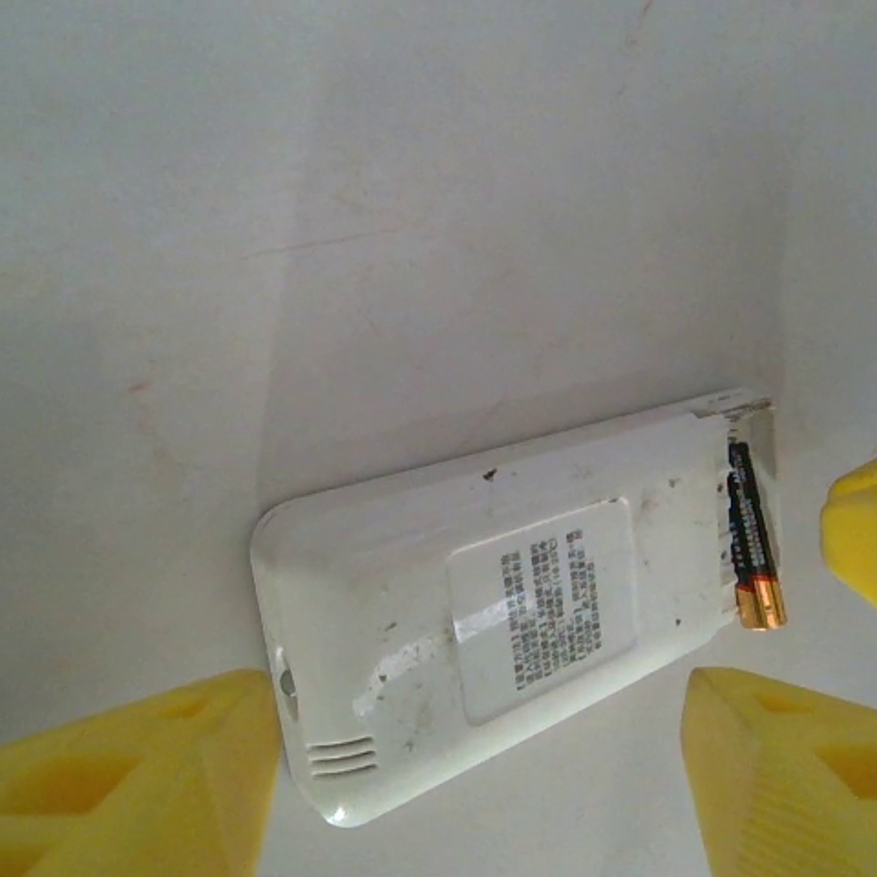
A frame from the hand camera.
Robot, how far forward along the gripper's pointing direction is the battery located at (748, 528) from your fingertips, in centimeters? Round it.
7 cm
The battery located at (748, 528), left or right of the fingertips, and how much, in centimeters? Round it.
6 cm to the right
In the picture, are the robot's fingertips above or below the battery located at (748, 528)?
Below
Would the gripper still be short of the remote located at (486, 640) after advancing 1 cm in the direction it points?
Yes
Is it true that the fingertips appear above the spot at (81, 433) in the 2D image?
No
